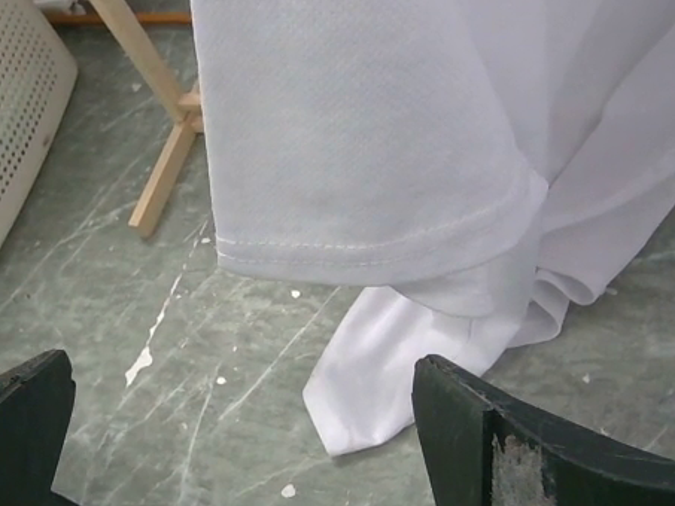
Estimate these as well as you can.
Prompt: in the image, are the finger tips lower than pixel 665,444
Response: no

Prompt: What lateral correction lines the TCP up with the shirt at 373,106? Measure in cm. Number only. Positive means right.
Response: +2.8

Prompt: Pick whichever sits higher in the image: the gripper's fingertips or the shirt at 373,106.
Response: the shirt at 373,106

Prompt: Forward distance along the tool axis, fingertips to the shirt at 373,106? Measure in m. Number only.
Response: 0.039

